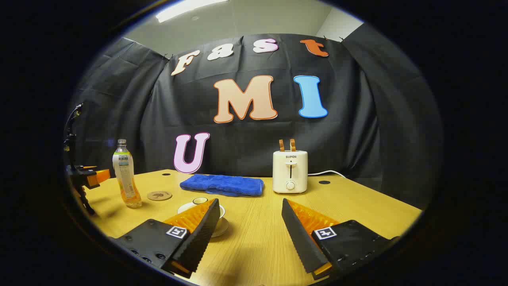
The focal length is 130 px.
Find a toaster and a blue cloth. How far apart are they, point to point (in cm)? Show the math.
Toaster: at (290, 171), depth ≈ 43.5 cm
Blue cloth: at (222, 185), depth ≈ 46.6 cm
Offset across the image ≈ 26.4 cm
Depth offset = 46.6 - 43.5 = 3.1 cm
Straight-line distance = √(offset across the image² + depth offset²) = √(26.4² + 3.1²) = 26.6 cm
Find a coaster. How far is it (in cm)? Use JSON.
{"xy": [159, 195], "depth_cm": 33.7}
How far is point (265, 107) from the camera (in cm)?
71.3
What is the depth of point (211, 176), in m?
0.600
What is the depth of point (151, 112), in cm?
81.3
